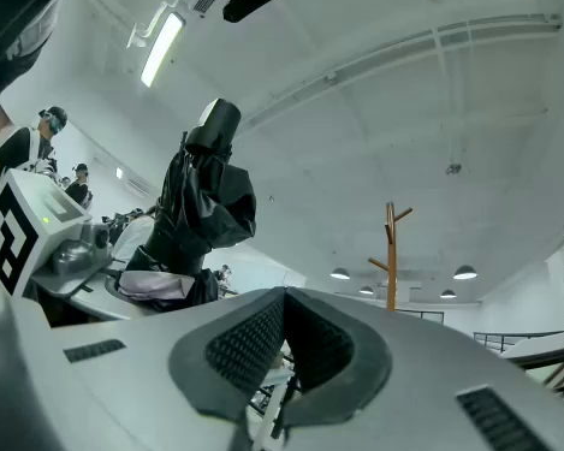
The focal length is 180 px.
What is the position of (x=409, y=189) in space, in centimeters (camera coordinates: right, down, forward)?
(247.7, -62.7, 303.9)

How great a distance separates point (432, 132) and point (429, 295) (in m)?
6.137

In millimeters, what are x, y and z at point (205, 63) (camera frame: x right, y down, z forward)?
(-1097, -2189, 1791)

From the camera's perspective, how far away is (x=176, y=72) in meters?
1.976

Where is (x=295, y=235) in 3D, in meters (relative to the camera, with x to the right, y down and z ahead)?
(0.398, 0.297, 5.518)

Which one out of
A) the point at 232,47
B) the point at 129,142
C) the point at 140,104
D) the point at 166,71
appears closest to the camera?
the point at 232,47

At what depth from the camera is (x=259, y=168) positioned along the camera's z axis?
12.587ft

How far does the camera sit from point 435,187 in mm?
2726

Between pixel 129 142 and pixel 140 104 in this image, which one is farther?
pixel 129 142

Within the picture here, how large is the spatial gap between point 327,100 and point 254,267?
546.4 centimetres

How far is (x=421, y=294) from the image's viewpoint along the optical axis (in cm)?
559.9

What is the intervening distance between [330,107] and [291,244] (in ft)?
14.017

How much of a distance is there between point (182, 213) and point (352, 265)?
7.221 meters

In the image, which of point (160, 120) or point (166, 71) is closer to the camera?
point (166, 71)

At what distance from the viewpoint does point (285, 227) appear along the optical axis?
5315mm

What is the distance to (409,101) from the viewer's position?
164.7cm

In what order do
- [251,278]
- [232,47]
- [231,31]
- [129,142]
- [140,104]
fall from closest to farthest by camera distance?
[231,31] < [232,47] < [140,104] < [129,142] < [251,278]

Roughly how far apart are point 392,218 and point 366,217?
12.808ft

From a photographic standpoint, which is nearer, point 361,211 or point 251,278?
point 361,211

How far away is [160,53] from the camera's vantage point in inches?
49.69

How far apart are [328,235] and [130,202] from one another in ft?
22.007

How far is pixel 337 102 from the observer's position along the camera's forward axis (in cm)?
200.0

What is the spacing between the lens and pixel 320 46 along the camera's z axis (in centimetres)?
136.8
